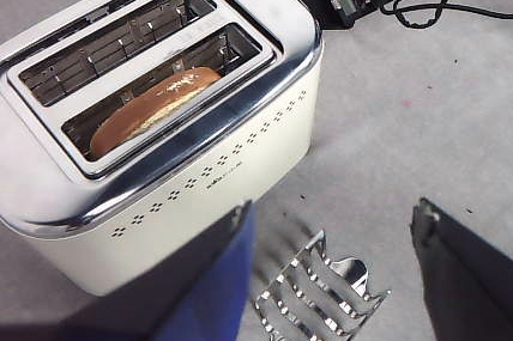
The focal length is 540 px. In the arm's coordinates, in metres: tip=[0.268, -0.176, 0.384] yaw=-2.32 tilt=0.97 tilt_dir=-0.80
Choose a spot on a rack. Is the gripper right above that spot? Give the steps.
Rack: at (313, 306)
Going straight down, the gripper lands: below the picture
Offset right in the picture ≈ 0.003 m
Offset up in the picture ≈ 0.077 m
Picture right, in the arm's axes = (cos(yaw), sin(yaw)) = (cos(-2.32), sin(-2.32)) = (-0.681, -0.732)
Picture up, in the arm's axes = (-sin(yaw), cos(yaw)) = (0.732, -0.681)
Move = offset right × picture right + offset up × picture up = 0.003 × (-0.681, -0.732) + 0.077 × (0.732, -0.681) = (0.054, -0.055) m
New position = tip + move = (0.268, -0.176) + (0.054, -0.055) = (0.322, -0.231) m
Distance to move = √(0.054² + (-0.055)²) = 0.077 m
Lined up (within 0.02 m)? 0.077 ≥ 0.02, so no
